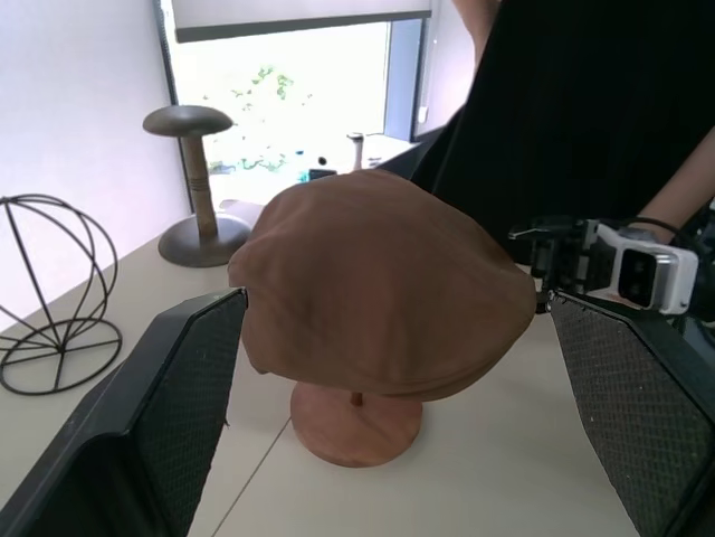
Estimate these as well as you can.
Is it more than 300 mm from the camera to the spot at pixel (487, 24)? (Y/N)
Answer: Y
Out of the spot at pixel (18, 336) and the spot at pixel (361, 347), which one is the farther away?
Answer: the spot at pixel (18, 336)
Find a grey stand and give the pixel.
Answer: (200, 178)
